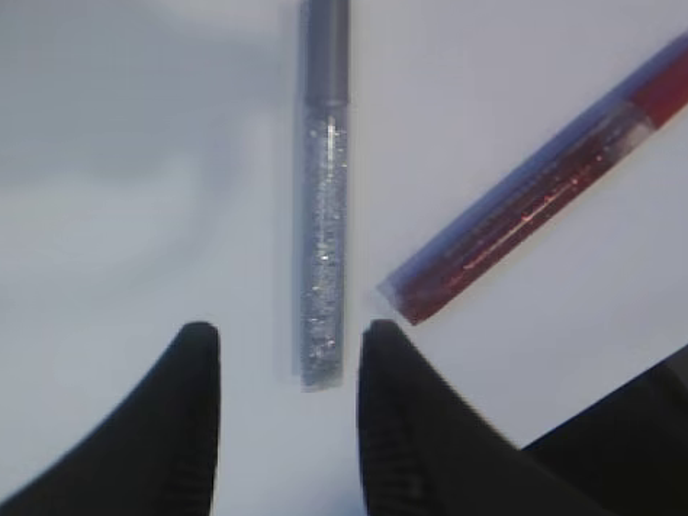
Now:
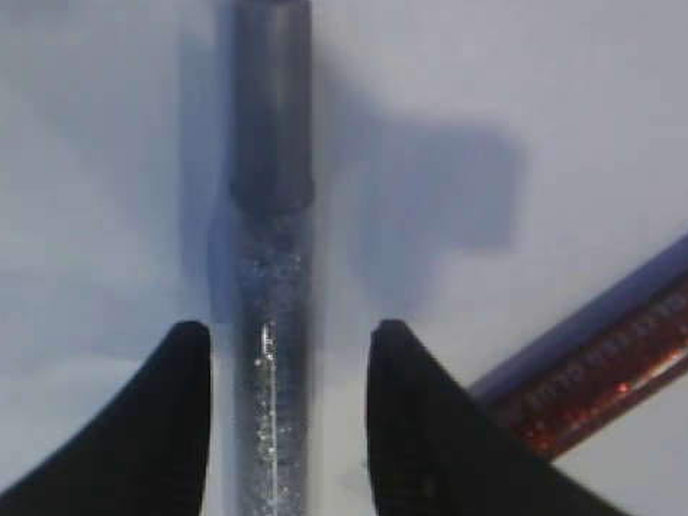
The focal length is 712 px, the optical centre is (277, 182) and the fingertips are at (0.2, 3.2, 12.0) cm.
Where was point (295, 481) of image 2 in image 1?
[339, 278]
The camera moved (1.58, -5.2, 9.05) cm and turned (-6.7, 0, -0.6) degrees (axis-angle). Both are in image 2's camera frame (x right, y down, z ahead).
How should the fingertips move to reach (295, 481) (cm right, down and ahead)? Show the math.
In image 1: (339, 278)
Lens distortion: small
Corrected for the turn = (339, 278) rotated by (6.7, 0, 0.6) degrees = (338, 195)
Disparity in y = 195 - 481 = -286 px
Pixels from centre = 195 - 182 = 13 px
Depth = (focal length * move down - pixels from centre * move ahead) / disparity = (712 * (-5.2) - 13 * 9.05) / (-286) = (-3702.4 - 117.65) / (-286) = -3820.05 / (-286) = 13.4 cm
Right of the camera = (x - centre x) * depth / focal length = (295 - 277) * 13.4 / 712 = 0.3 cm
Down from the camera = (y - centre y) * depth / focal length = (481 - 182) * 13.4 / 712 = 5.6 cm
From the fingertips = (right, down, depth) - fingertips = (0.3, 5.6, 13.4) - (0.2, 3.2, 12.0) = (0.1, 2.4, 1.4) cm
Between the fingers? no
